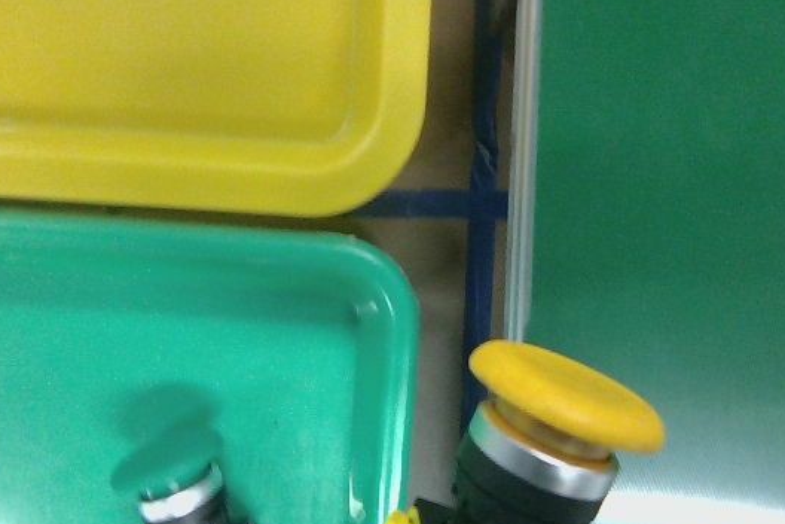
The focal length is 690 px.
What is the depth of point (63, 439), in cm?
25.5
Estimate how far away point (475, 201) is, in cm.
24.8
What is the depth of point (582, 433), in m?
0.124
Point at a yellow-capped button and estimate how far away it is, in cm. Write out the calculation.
Location: (588, 407)
Opposite edges: (472, 354), (663, 439)
Span in pixels = sqrt((663 - 472)^2 + (439 - 354)^2) = 209 px
Physical span ≈ 4.0 cm
Depth = focal length * physical span / span in pixels = 690 * 4.0 / 209 = 13.2 cm
